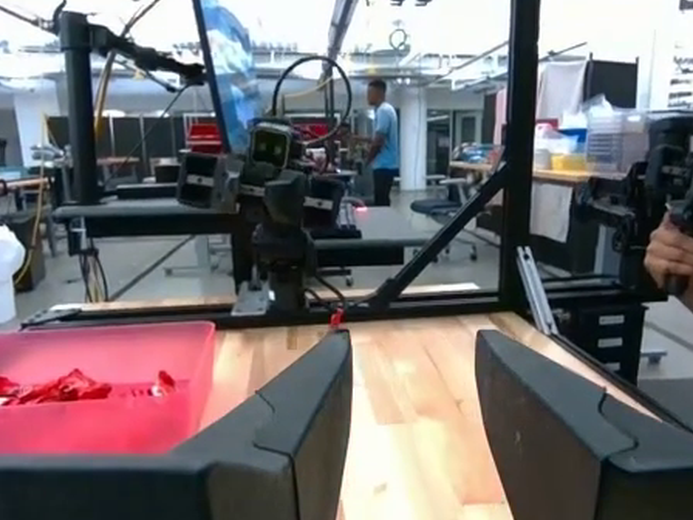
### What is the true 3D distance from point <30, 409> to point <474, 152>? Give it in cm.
~377.6 centimeters

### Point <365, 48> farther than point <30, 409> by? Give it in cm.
~384.3 centimeters

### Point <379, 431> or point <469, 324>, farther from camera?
point <469, 324>

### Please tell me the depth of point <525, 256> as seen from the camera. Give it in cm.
~77.5 centimeters

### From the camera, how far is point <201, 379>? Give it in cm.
~48.6 centimeters

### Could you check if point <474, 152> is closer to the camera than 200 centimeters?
no

